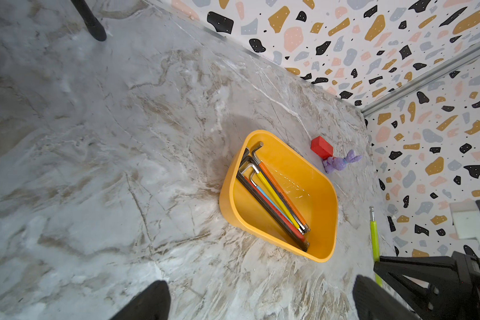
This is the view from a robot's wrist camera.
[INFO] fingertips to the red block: 44 centimetres
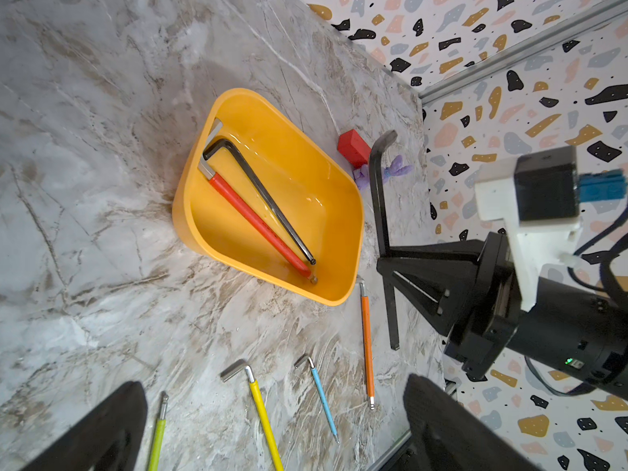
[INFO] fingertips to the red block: 41 centimetres
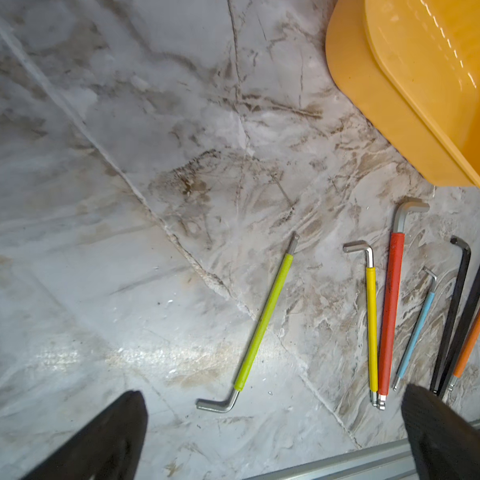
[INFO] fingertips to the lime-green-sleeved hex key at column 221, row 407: 17 centimetres
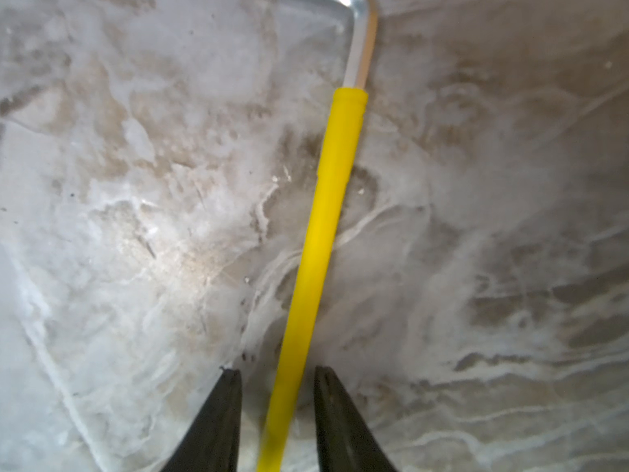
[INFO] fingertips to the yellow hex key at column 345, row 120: 8 centimetres
